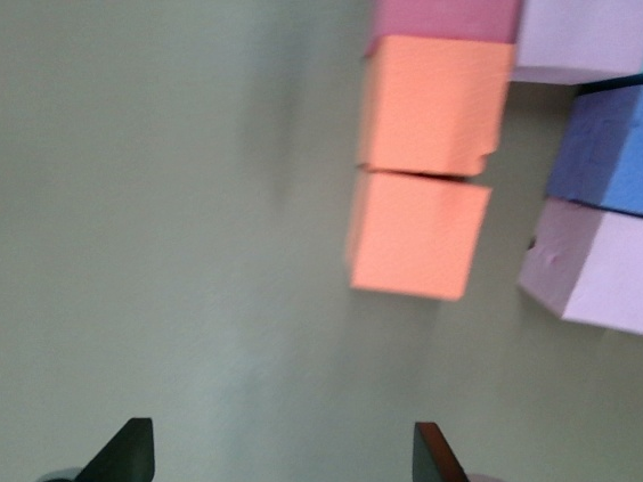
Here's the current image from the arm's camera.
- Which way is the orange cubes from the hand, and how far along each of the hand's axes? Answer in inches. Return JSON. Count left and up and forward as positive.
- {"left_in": -2.4, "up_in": 3.1, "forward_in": 2.6}
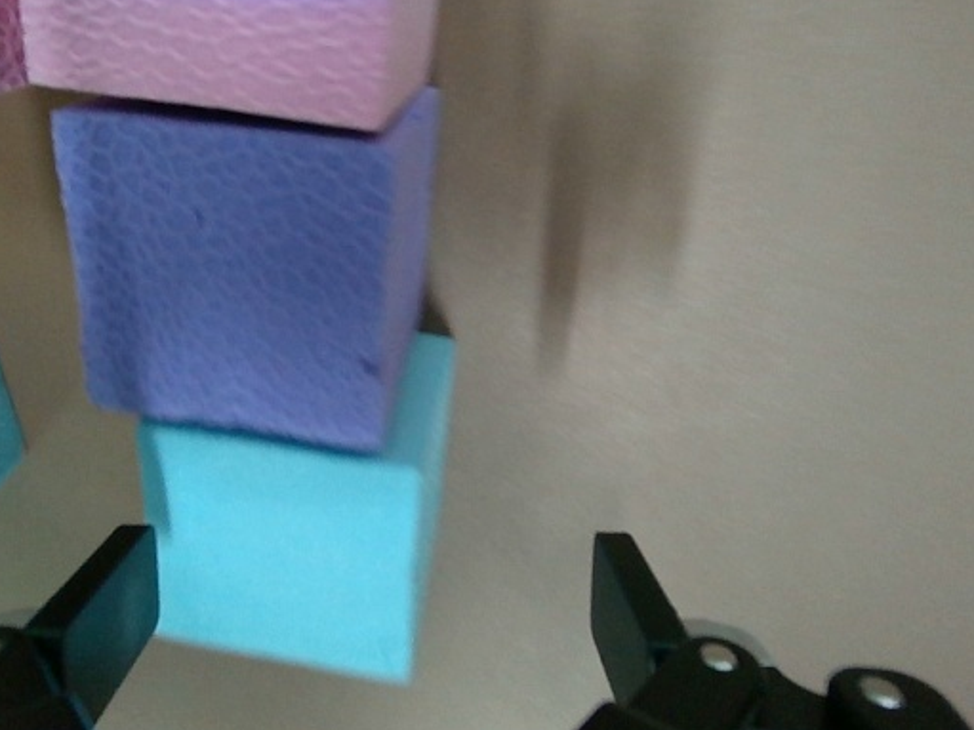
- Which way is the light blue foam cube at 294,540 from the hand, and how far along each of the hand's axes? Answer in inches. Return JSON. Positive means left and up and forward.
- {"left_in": 0.7, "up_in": 0.4, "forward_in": -0.3}
